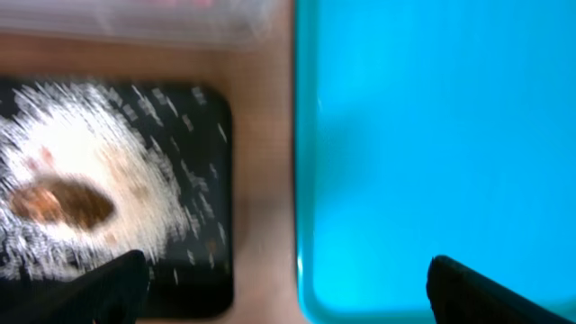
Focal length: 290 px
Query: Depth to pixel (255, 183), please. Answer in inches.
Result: I'd estimate 9.6 in.
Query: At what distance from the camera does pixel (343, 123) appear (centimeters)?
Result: Close to 23.0 cm.
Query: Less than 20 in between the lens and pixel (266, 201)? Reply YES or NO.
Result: YES
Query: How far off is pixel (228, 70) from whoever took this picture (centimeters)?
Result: About 21.8 cm.
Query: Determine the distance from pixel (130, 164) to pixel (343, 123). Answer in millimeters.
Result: Around 171 mm, point to point.
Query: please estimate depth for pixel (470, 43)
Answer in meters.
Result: Depth: 0.217 m.
